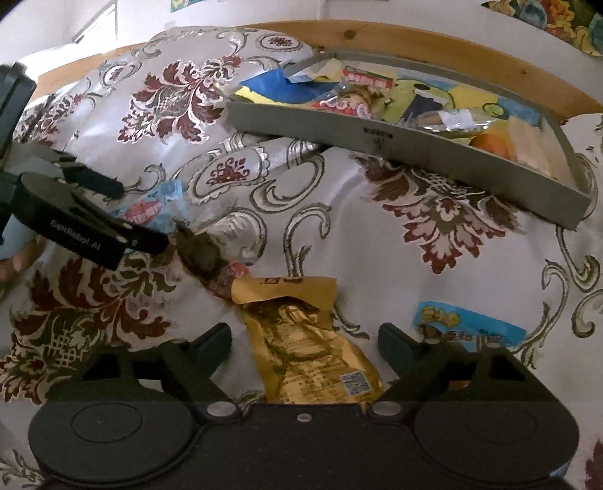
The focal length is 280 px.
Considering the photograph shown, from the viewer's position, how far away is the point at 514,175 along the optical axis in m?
0.154

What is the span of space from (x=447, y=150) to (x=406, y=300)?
0.367 ft

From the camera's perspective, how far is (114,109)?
0.868ft

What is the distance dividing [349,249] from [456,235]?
7.3 centimetres

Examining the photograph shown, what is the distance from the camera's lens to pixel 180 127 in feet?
0.954

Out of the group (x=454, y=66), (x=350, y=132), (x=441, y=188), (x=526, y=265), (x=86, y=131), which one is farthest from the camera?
(x=454, y=66)

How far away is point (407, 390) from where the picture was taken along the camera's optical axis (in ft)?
0.205

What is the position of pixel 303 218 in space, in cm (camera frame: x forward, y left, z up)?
(19.4, 0.1, 2.8)

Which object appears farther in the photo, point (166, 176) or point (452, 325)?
point (166, 176)

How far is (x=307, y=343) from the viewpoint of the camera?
0.146 metres

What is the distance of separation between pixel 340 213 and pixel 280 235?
4.5cm

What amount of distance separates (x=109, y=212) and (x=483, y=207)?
13.09 inches

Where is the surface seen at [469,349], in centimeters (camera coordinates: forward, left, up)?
(12.8, -8.8, -4.8)

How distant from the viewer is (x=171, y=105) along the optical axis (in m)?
0.292

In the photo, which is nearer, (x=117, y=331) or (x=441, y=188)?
(x=117, y=331)

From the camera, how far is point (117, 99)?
269mm

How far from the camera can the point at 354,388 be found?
0.131 metres
